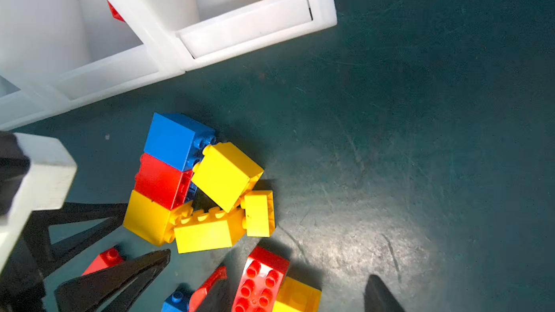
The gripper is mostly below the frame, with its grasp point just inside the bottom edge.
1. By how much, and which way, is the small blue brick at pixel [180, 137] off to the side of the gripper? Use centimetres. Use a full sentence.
Measured left/right from the fingertips, the small blue brick at pixel [180, 137] sits 8.4 cm to the left.
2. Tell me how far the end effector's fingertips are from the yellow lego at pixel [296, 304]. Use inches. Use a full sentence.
The yellow lego at pixel [296, 304] sits 5.0 in from the gripper's fingertips.
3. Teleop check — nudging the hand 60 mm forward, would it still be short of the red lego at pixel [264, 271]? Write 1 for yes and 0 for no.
1
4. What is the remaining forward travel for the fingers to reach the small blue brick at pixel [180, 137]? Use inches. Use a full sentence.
The small blue brick at pixel [180, 137] lies ahead of the gripper tips, along the gripper axis, by 5.0 in.
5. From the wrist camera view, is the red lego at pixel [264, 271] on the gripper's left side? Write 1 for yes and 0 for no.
1
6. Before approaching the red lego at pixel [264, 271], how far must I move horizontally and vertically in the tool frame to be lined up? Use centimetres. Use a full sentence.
The sideways and vertical offset from the gripper's axis to the red lego at pixel [264, 271] is 1.8 cm to the left and 9.4 cm down.
